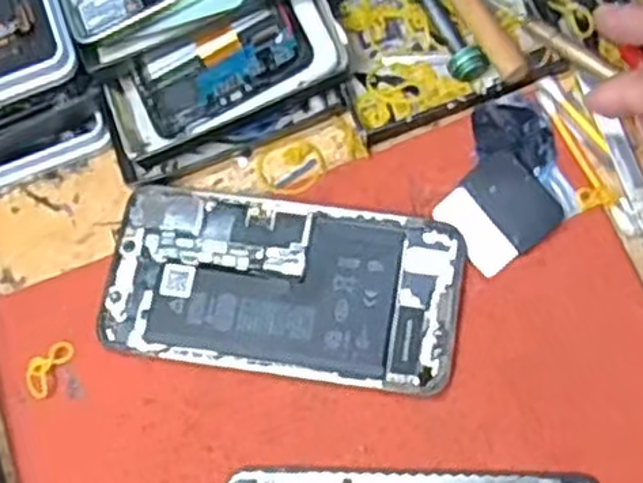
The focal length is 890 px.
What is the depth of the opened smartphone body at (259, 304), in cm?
35.3
